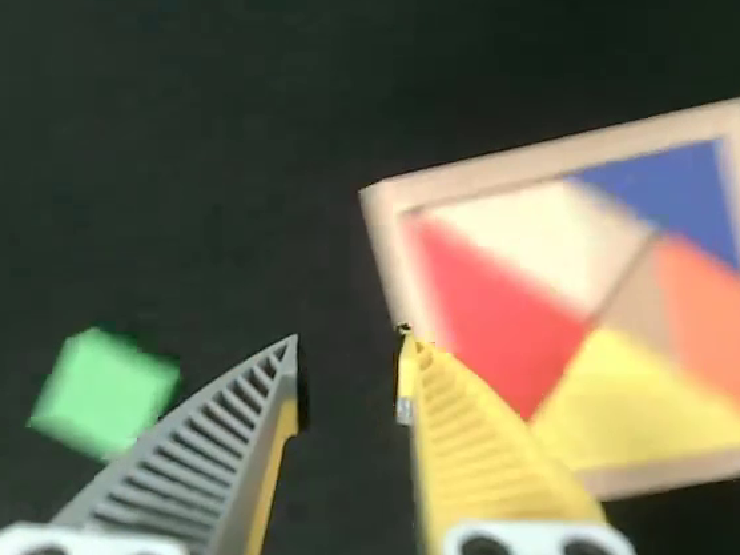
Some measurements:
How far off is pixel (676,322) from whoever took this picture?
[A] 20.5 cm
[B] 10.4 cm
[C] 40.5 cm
[A]
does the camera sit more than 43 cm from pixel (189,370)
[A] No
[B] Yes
[A]
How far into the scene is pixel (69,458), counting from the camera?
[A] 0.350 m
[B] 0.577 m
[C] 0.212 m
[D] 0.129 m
[C]
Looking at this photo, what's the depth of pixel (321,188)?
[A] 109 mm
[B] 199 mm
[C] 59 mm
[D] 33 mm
[B]
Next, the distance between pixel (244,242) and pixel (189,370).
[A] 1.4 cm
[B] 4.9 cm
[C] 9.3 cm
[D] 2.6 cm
[B]
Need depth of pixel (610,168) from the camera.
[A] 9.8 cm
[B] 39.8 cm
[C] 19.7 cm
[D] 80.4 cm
[C]
